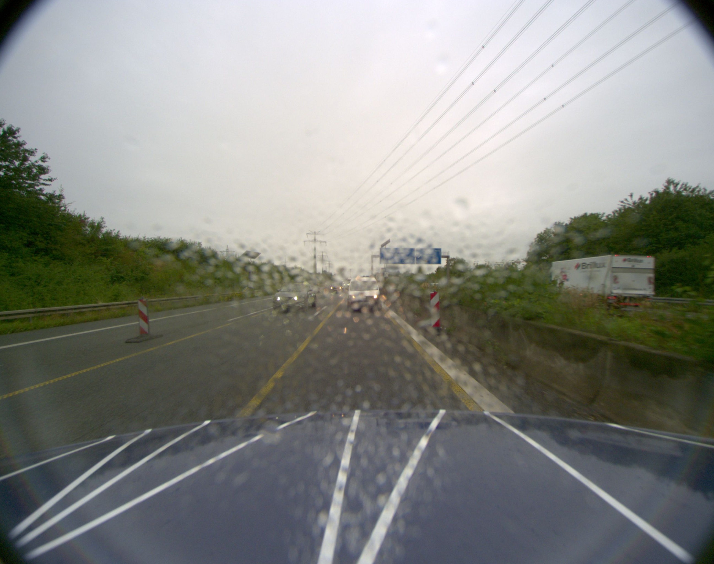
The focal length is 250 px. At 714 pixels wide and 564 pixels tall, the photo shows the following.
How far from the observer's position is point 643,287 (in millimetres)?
12864

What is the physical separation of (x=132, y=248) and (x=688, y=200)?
54.6m

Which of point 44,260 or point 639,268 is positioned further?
point 44,260

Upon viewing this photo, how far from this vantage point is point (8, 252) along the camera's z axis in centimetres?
1349

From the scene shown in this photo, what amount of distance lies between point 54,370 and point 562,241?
50.5m

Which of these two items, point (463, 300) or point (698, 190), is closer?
point (463, 300)

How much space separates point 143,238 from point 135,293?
16.2 meters

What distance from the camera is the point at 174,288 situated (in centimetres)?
2226

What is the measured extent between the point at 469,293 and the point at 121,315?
1694 cm

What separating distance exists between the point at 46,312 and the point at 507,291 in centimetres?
1694

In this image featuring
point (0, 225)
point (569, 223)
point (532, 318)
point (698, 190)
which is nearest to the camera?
point (532, 318)

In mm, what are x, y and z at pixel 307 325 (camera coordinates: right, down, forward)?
(-1959, 1586, 9712)

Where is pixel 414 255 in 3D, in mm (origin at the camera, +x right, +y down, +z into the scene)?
(14591, -7663, 65617)

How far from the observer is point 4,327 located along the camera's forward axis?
9.74 metres

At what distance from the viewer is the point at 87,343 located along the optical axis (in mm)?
7619

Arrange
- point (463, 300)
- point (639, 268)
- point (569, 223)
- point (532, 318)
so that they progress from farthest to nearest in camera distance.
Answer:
point (569, 223) → point (639, 268) → point (463, 300) → point (532, 318)

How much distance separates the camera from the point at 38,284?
543 inches

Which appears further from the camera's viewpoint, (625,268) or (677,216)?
(677,216)

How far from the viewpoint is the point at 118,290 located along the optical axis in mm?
15842

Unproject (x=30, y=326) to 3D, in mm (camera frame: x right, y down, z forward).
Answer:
(-12979, 1638, 9925)

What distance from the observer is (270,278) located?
178 feet

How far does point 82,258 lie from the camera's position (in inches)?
696

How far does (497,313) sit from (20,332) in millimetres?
16003
